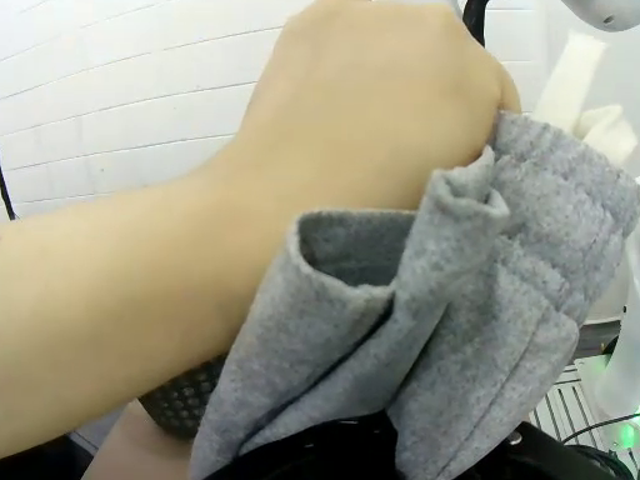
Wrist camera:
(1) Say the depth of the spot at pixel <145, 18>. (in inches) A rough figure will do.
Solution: 65 in.
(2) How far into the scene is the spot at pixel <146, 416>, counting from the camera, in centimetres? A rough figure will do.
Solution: 61 cm.
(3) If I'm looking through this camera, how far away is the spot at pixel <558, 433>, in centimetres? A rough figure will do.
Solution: 64 cm.
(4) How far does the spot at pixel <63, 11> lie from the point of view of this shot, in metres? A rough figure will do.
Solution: 1.66 m.
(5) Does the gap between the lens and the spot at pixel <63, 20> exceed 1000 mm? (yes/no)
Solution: Yes.
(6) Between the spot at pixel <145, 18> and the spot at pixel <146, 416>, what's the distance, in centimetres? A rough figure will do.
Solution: 167 cm.
